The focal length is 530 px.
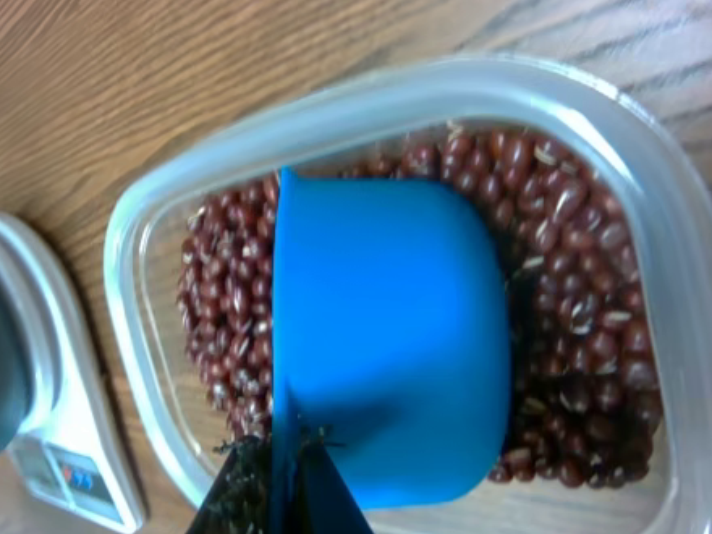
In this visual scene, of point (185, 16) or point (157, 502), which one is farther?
point (157, 502)

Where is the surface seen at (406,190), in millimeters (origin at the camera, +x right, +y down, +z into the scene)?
(12, -18, 128)

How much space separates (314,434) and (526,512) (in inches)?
4.83

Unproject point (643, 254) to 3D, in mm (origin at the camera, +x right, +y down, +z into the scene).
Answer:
(59, -2, 117)

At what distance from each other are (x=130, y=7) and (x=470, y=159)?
19.0 centimetres

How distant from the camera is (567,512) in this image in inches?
7.13

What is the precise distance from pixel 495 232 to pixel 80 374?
269 millimetres

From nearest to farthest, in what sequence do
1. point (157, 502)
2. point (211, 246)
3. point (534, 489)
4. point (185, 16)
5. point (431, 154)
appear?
1. point (431, 154)
2. point (211, 246)
3. point (534, 489)
4. point (185, 16)
5. point (157, 502)

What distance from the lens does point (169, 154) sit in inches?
9.43

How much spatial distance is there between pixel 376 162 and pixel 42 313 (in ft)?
0.811

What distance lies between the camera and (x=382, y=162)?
137mm

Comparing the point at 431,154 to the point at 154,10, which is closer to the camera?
the point at 431,154

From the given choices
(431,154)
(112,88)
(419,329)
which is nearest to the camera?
(419,329)

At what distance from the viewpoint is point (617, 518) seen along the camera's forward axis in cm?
17.4

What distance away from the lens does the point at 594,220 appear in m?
0.120

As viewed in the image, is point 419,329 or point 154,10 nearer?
point 419,329

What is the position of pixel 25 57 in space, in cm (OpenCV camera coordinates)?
(-19.2, -12.2, 28.3)

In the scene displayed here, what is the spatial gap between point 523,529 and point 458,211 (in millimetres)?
128

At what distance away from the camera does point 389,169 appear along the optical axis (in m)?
0.138

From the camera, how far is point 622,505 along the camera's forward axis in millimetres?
172

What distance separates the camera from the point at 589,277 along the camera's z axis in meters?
0.123

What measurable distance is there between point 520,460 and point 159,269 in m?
0.121

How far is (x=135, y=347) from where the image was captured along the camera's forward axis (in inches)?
6.60
